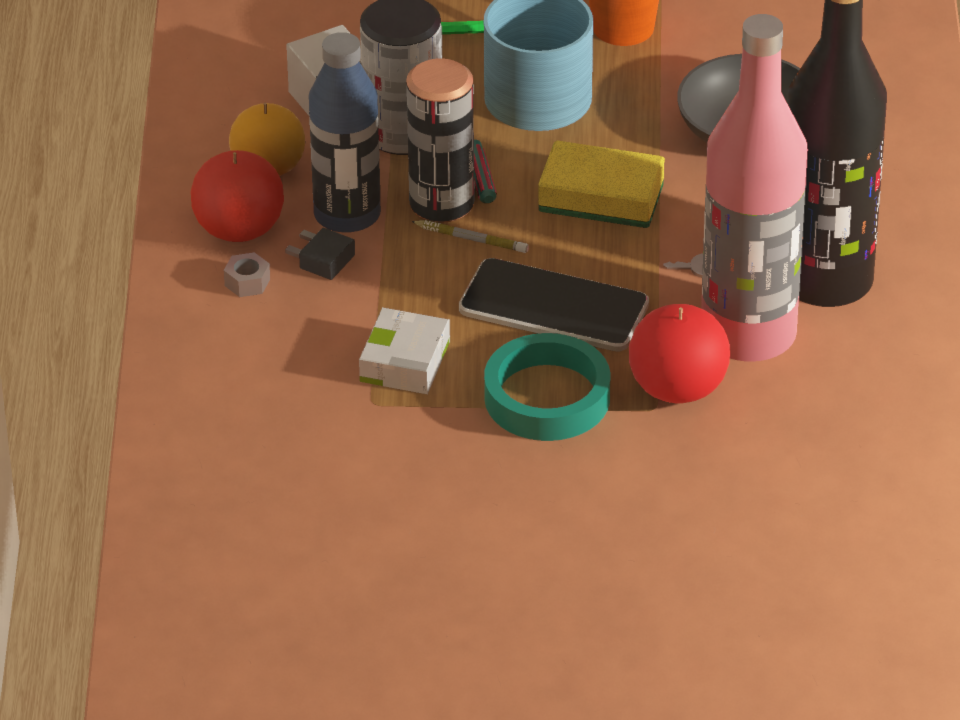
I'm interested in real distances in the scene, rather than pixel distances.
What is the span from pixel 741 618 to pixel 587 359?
0.929 feet

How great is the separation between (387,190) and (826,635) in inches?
23.88

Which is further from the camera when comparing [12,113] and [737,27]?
[12,113]

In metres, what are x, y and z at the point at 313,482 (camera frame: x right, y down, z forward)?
(-0.126, 0.093, 3.211)

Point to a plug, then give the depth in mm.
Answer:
[324,252], 3382 mm

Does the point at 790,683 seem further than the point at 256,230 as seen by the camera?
No

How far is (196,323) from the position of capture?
3347 millimetres

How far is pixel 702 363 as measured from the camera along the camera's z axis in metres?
3.23

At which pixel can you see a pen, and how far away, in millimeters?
(473, 235), 3414 millimeters

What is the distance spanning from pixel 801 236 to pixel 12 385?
133.7 cm

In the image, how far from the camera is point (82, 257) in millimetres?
4522

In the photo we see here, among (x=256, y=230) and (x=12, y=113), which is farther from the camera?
(x=12, y=113)

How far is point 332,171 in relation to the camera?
11.113 feet

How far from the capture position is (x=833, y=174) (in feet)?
10.71

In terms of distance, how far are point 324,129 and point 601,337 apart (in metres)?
0.28

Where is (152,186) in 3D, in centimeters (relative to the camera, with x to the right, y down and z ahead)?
(-26.9, -14.3, 347.3)

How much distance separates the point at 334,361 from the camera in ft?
10.87

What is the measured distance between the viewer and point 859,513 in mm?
3182

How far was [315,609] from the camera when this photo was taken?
3.11 m
